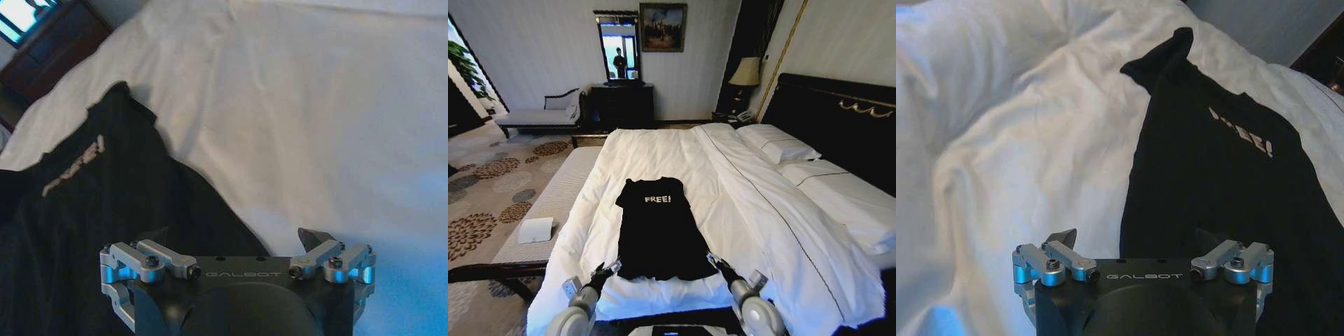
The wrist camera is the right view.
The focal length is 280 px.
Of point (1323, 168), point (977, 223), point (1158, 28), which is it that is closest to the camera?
point (977, 223)

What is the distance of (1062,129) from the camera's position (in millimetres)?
336

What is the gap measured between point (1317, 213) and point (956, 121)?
574mm

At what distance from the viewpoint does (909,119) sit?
8.59 inches

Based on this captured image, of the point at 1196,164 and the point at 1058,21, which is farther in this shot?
the point at 1058,21

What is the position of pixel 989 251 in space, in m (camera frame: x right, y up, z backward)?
(-0.106, -0.065, -0.222)

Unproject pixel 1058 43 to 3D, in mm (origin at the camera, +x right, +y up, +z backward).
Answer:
(-109, 225, -487)

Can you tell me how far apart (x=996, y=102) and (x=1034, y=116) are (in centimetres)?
4.4

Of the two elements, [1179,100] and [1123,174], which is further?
[1179,100]

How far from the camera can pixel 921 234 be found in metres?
0.19

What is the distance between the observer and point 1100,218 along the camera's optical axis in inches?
10.70

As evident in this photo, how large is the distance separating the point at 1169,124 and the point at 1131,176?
14.8 cm

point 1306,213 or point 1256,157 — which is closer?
point 1306,213

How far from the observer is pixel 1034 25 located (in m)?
0.42

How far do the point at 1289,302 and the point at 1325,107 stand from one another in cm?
113.6

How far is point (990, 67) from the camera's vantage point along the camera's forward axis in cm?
31.3

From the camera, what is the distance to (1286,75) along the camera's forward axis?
1.46m

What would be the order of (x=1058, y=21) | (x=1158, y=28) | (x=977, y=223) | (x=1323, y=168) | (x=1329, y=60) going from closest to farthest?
1. (x=977, y=223)
2. (x=1058, y=21)
3. (x=1323, y=168)
4. (x=1158, y=28)
5. (x=1329, y=60)

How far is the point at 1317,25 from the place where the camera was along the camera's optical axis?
304.1 cm

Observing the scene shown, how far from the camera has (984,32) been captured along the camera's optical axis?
318mm

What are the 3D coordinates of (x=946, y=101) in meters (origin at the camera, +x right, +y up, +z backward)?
(-0.165, 0.066, -0.260)

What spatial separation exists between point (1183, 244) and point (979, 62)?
298mm

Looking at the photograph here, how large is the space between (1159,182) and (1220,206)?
98mm
